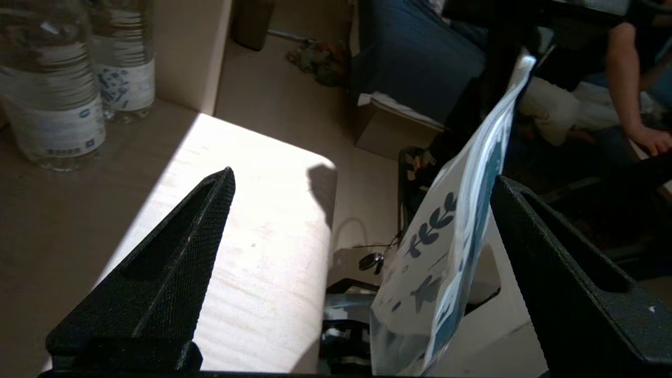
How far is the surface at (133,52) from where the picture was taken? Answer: 34.2 centimetres.
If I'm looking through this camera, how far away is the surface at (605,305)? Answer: 7.5 centimetres.
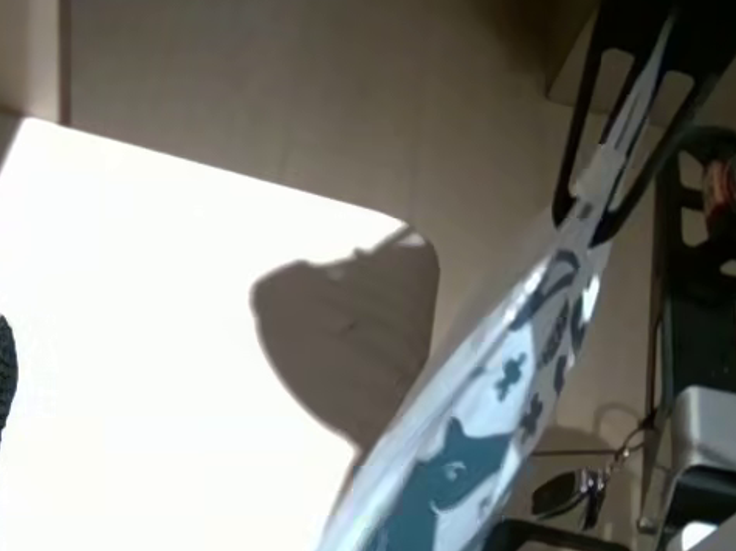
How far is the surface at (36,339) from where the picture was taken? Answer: 40.3 centimetres.
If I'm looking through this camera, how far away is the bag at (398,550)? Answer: 20.3 centimetres.
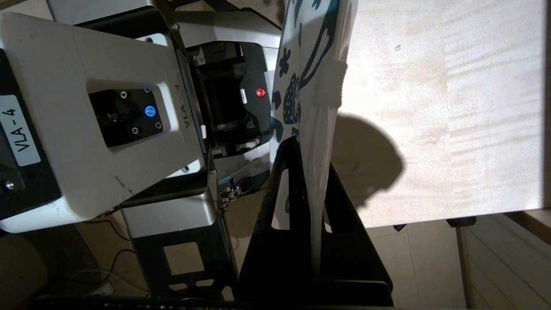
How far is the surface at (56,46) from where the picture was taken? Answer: 19.3 centimetres.
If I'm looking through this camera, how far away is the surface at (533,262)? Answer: 65.8 centimetres.
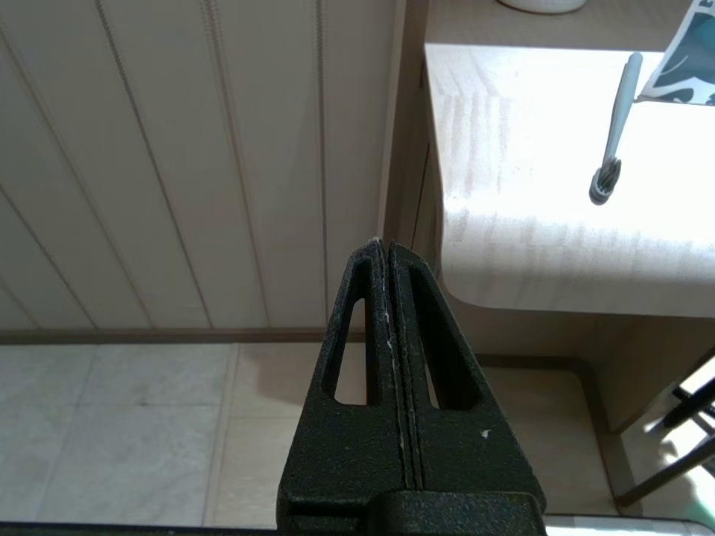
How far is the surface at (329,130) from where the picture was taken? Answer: 65.3 centimetres.
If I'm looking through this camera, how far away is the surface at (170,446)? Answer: 99.4 centimetres.
